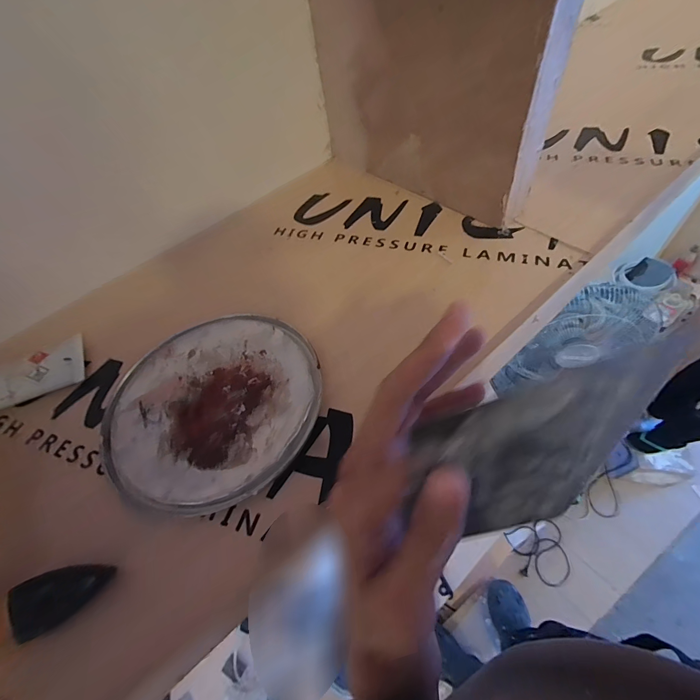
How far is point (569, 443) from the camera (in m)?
0.146
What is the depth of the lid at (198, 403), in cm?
24.4
